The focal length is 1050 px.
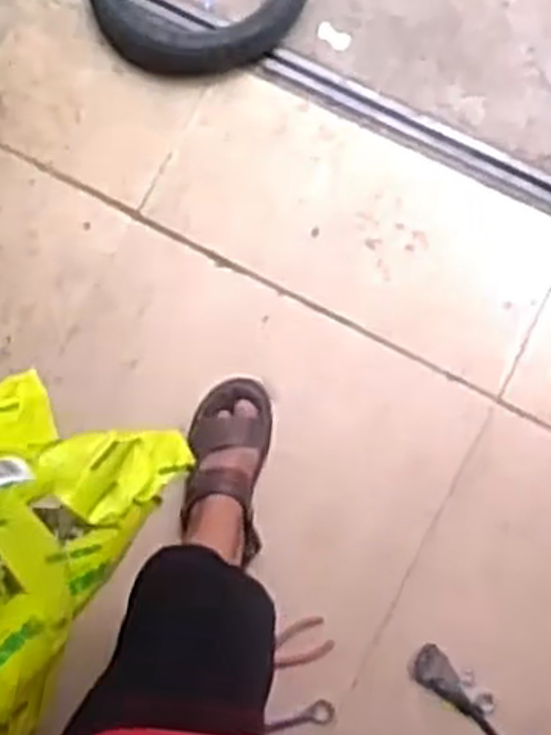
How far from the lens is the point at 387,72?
162.9 centimetres

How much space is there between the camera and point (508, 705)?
1.498 meters

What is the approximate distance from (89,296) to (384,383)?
45.6 cm

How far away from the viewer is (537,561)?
5.012 feet

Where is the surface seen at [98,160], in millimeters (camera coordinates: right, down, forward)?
(-272, -320, 1586)

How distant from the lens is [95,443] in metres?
0.843

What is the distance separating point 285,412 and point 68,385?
32.2cm

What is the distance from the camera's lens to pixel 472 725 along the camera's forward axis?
58.72 inches

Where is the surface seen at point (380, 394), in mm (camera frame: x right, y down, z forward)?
(152, 38, 1553)

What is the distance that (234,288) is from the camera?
60.64 inches

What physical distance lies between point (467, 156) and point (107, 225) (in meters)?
0.552

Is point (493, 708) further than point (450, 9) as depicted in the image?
No

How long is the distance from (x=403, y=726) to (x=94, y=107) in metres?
1.012

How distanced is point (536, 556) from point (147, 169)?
0.799m

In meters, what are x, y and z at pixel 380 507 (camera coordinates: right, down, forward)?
(0.149, 0.200, 1.529)

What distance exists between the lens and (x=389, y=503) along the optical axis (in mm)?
1530

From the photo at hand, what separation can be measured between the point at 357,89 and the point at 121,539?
103.4 cm

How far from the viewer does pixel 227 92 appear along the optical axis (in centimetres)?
159.3

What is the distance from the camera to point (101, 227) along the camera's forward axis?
155.9 centimetres
